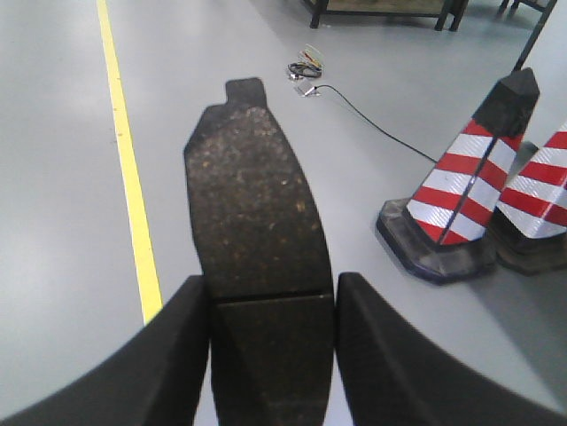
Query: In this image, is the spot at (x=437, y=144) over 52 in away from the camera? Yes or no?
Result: Yes
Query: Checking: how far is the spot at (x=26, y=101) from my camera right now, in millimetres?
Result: 1856 mm
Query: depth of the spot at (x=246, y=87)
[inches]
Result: 5.6 in
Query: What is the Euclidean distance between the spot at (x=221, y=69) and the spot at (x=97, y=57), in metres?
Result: 0.625 m
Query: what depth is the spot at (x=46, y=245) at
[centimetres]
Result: 131.4 cm
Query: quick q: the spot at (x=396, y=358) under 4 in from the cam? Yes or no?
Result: Yes
